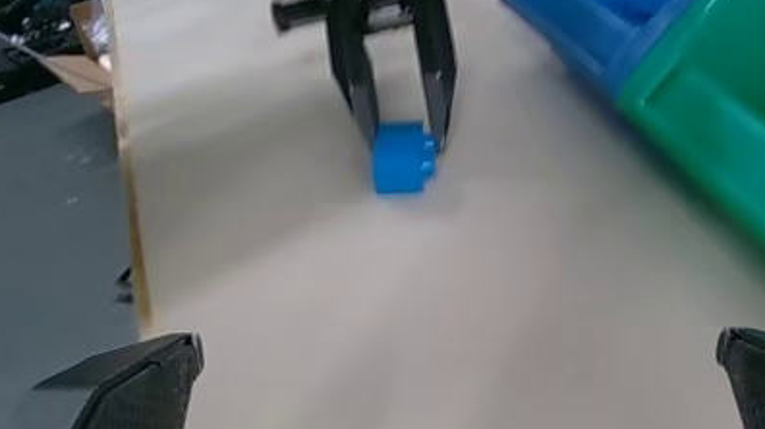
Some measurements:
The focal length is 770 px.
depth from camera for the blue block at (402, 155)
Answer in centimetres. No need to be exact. 29 cm
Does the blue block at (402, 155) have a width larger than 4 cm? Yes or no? No
